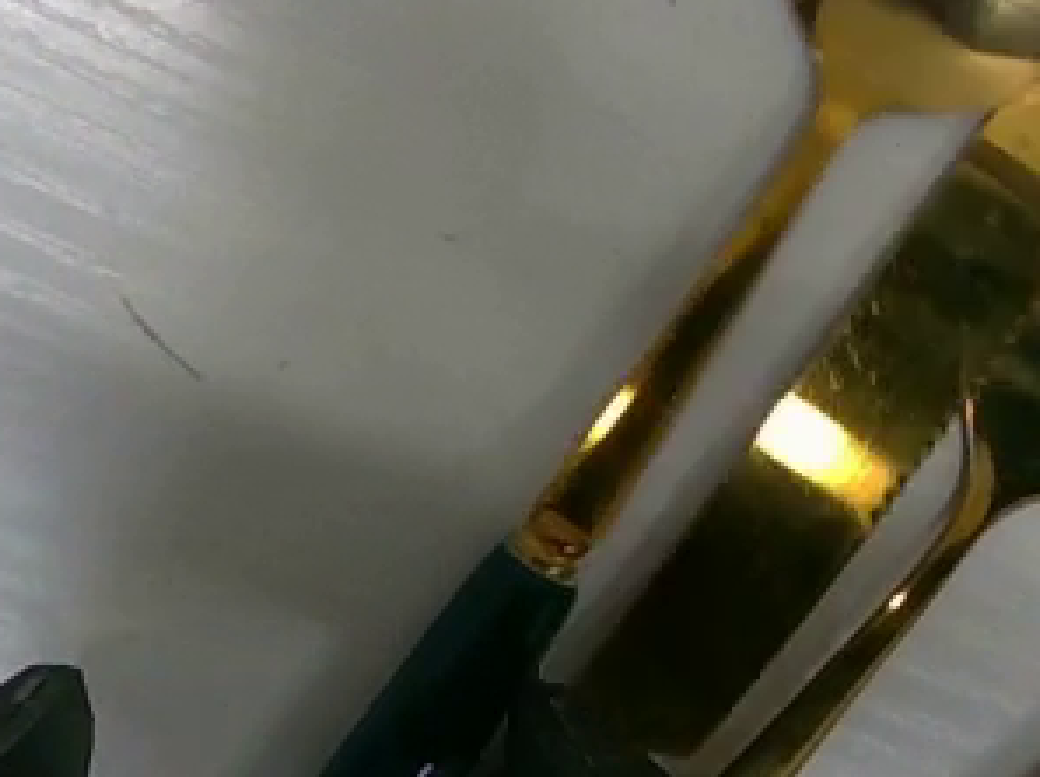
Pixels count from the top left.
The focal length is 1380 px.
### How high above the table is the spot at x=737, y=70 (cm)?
0.0

